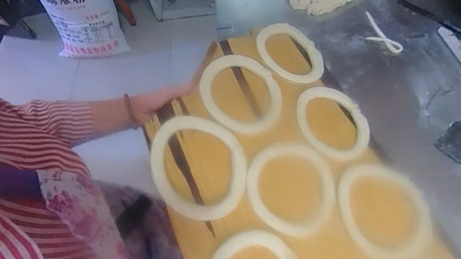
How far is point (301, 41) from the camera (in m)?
0.608
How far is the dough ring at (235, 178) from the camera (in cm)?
45.0
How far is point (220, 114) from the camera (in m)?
0.527
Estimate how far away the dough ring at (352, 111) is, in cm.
56.8
